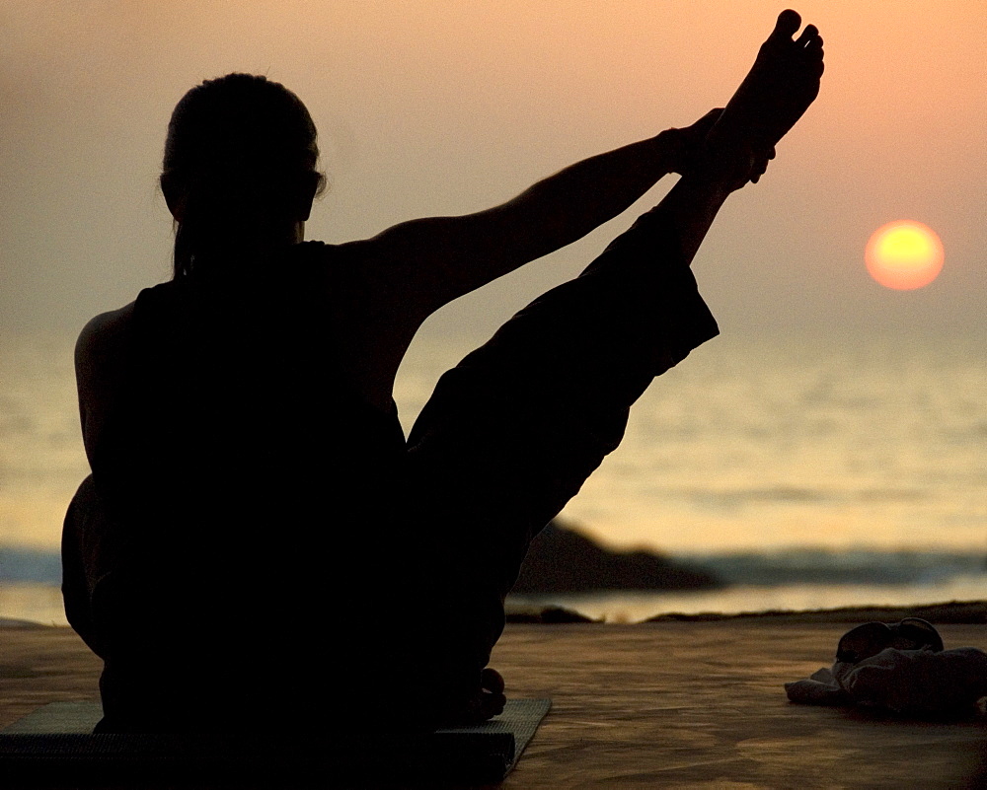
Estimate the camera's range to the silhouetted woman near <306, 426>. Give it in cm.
approx. 284.2 centimeters
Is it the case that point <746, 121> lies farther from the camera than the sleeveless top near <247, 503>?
yes
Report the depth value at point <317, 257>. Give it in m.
approx. 2.848 meters
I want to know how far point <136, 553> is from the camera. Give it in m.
approx. 2.902 meters
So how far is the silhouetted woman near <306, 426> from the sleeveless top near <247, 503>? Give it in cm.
approx. 14.6 centimeters
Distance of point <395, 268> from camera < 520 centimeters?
yes
